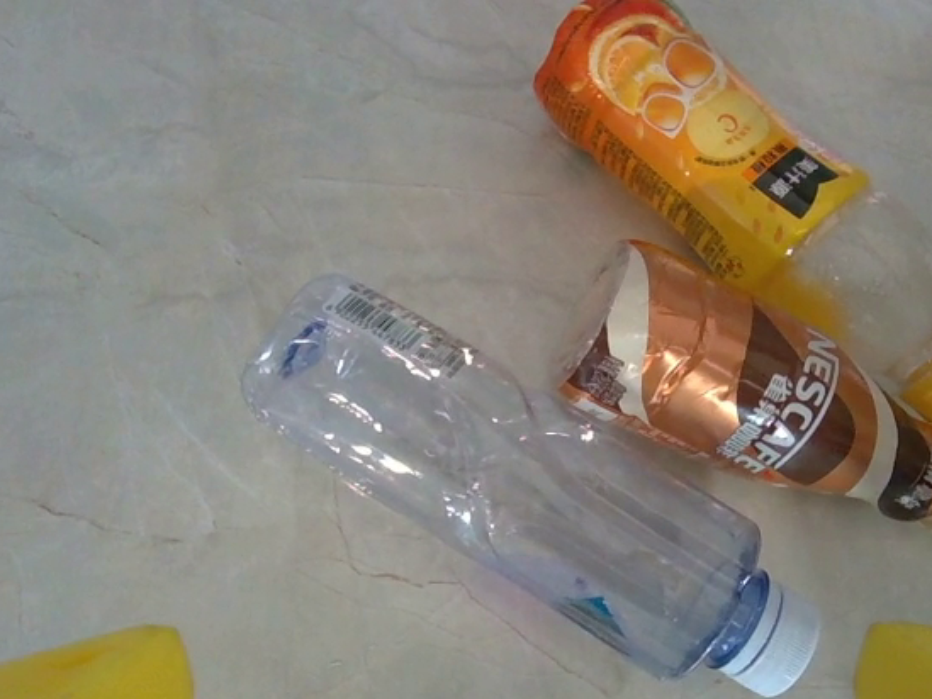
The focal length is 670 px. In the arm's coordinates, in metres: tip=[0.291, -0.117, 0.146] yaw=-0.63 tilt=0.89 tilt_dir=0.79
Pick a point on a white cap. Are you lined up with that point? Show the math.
White cap: at (773, 660)
Where the gripper would land if it went straight down: (447, 685)
Gap right in the picture ≈ 0.088 m
Gap up in the picture ≈ 0.005 m
Picture right, in the arm's axes = (cos(yaw), sin(yaw)) = (cos(-0.63), sin(-0.63)) = (0.808, -0.589)
Picture up, in the arm's axes = (-sin(yaw), cos(yaw)) = (0.589, 0.808)
Move = gap right × picture right + gap up × picture up = 0.088 × (0.808, -0.589) + 0.005 × (0.589, 0.808) = (0.074, -0.048) m
Target = tip + move = (0.291, -0.117) + (0.074, -0.048) = (0.365, -0.165) m
Distance to move = √(0.074² + (-0.048)²) = 0.088 m
Lined up (within 0.02 m)? 0.088 ≥ 0.02, so no
